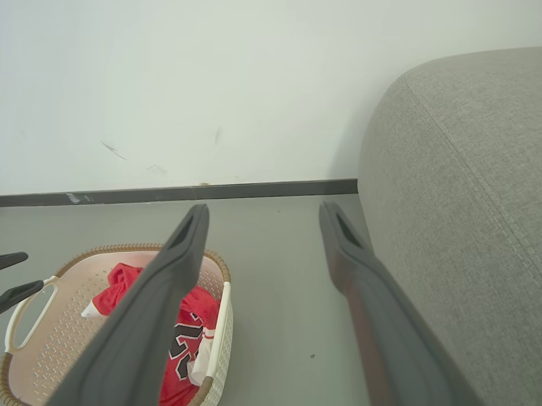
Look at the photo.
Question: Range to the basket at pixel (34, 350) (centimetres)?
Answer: Roughly 36.0cm from the viewpoint.

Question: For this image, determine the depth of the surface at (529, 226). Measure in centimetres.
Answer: It's about 19.4cm away.

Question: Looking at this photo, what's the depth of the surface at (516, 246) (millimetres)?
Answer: I'd estimate 194mm.

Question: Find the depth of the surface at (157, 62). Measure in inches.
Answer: It's roughly 18.4in from the lens.

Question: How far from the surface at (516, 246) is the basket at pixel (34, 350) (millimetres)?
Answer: Somewhere around 557mm.

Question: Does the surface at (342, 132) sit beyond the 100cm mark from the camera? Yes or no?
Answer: No

